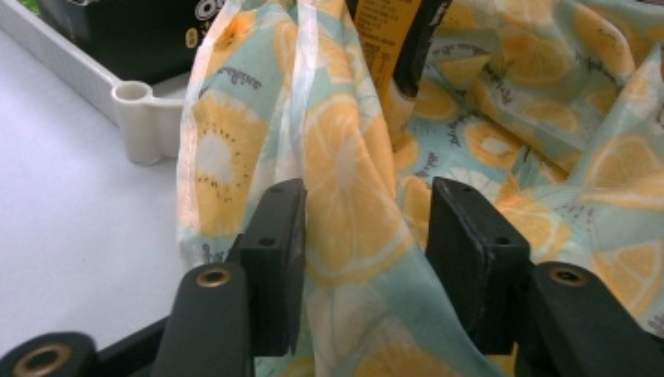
- Camera distance of pixel (170, 70), in mm? No need to be exact. Reply in plain English.
- From the lens, pixel (170, 70) is about 233 millimeters away.
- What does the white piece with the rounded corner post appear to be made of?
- Plastic
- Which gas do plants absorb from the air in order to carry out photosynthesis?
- Carbon dioxide
- Is the point @ (137, 103) out past 300 millimeters from the camera? True or false?
- False.
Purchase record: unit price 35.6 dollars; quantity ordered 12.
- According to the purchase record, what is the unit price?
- The unit price is 35.6 dollars.
- Now determine: pixel (265, 221) or pixel (43, 284), which is farther from the camera? Reply in plain English.
- When pixel (265, 221) and pixel (43, 284) are compared by camera distance, the farther is pixel (43, 284).
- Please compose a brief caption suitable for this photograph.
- A black robotic gripper reaches toward fruit-patterned fabric.
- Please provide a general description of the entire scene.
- A black two-jawed gripper is positioned over a thin, pale blue-green fabric item printed with yellow and orange fruit slices. A dark and yellow package with printed text is partly visible among the folds. To the left are a pale surface and a white plastic edge with a rounded corner post, with a dark item behind it.
